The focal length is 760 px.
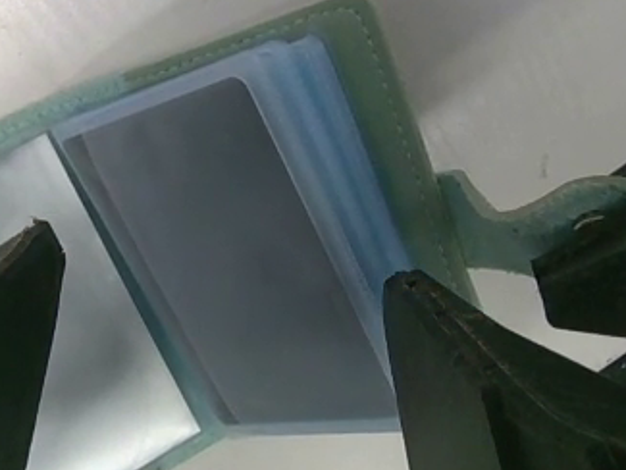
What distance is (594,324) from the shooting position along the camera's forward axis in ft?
0.408

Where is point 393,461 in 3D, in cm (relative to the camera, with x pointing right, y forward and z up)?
(2.4, 23.2, -6.7)

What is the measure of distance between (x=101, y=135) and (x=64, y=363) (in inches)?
2.29

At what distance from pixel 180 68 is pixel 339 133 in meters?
0.053

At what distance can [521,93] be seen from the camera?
20.5cm

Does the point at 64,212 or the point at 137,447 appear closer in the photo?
the point at 64,212

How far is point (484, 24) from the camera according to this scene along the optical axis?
196mm

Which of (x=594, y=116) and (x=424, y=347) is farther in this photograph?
(x=594, y=116)

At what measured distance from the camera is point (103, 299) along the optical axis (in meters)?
0.182

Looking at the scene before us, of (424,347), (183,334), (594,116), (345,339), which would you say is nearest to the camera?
(424,347)

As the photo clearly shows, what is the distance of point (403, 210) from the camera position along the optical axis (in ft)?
0.510

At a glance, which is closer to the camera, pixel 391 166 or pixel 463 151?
pixel 391 166

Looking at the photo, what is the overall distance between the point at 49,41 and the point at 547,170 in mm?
137

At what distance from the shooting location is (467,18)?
0.637 feet

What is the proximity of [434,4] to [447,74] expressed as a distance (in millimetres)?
18

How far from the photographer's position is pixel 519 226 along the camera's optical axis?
0.125 m

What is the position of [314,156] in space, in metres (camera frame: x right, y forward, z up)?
(0.000, 0.148, 0.015)

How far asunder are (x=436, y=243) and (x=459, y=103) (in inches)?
2.31

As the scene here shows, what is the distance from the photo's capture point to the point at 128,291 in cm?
18.4

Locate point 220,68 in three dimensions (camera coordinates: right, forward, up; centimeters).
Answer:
(-1.8, 14.6, 3.3)

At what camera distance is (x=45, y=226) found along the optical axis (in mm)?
152

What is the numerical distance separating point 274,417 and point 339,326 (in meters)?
0.039

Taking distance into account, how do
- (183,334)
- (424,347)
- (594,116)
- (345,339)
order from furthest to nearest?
(594,116), (183,334), (345,339), (424,347)
